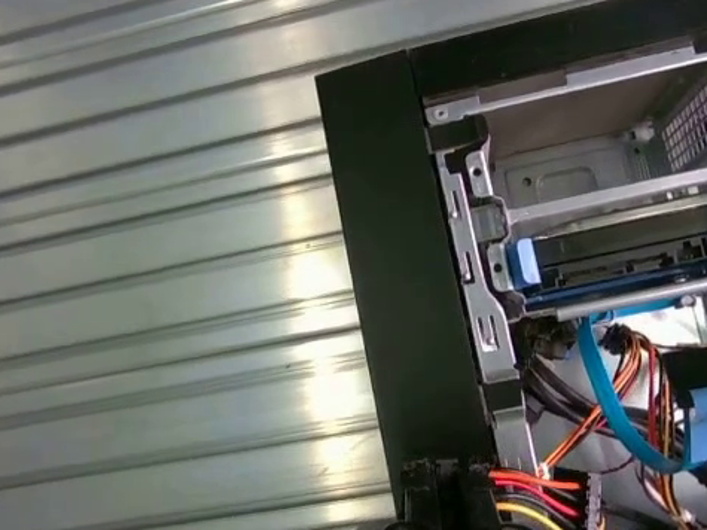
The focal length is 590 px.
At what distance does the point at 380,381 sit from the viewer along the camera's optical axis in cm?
20.2

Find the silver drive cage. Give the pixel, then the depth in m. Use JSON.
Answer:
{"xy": [594, 177], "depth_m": 0.360}

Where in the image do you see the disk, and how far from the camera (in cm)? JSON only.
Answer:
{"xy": [624, 255], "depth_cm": 20.8}

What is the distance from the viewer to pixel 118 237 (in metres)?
0.431

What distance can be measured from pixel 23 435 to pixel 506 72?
16.11 inches

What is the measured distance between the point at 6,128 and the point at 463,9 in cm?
34.8

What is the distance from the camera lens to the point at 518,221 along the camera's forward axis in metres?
0.216

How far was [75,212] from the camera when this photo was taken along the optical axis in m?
0.441

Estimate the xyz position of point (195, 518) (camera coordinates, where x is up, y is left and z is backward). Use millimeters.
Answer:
(-167, 103, -397)

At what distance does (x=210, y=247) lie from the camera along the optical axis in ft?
1.364

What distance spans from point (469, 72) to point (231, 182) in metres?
0.246

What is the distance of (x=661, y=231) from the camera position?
0.207 meters

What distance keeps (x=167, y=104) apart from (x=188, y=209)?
79mm

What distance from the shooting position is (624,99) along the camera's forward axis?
0.297 meters

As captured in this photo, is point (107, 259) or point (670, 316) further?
point (107, 259)

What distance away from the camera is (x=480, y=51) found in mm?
206

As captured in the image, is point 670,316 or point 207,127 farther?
point 207,127

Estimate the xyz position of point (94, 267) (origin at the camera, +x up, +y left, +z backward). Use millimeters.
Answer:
(-1, 184, -433)
